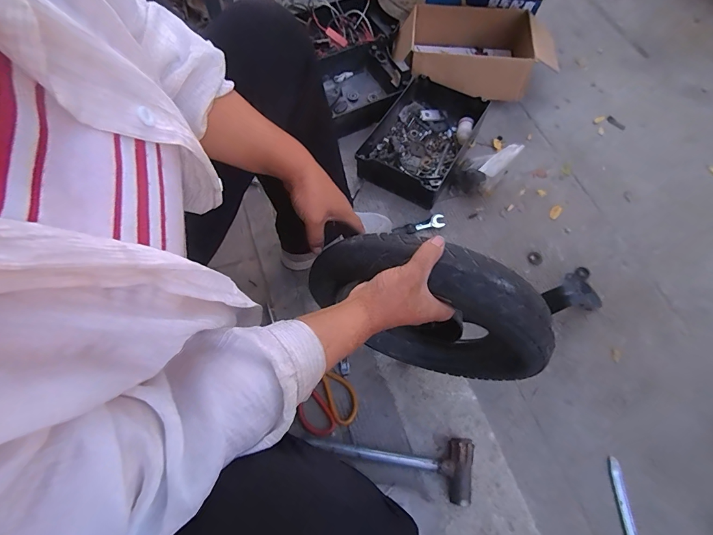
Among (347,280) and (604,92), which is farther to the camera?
(604,92)

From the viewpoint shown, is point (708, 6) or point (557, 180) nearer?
point (557, 180)

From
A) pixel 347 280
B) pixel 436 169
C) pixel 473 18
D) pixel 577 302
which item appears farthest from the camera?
pixel 473 18

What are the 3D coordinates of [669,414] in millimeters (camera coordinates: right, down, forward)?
(593, 279, 692)

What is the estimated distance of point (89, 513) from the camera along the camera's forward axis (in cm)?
18.1

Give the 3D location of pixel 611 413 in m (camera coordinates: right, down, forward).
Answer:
(0.482, 0.276, 0.690)

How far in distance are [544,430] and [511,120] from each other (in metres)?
0.790

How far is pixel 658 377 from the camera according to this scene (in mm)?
726

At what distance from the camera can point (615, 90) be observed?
3.567 ft

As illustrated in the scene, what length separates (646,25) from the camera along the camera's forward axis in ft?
4.050

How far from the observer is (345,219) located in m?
0.481

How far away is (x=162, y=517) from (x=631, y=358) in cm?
85.5

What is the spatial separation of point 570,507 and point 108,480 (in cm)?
72.4

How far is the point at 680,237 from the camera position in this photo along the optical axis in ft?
2.816

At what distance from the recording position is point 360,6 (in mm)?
1106

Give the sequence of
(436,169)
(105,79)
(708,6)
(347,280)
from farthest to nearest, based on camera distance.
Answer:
(708,6), (436,169), (347,280), (105,79)

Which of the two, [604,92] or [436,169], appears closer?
[436,169]

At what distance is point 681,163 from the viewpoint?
97.0cm

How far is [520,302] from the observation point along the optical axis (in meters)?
0.401

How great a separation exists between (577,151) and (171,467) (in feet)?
3.642

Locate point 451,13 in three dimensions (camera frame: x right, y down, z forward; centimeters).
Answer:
(28.1, -75.5, 108.6)

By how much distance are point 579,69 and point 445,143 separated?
0.566 meters

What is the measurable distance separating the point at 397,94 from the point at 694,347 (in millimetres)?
895
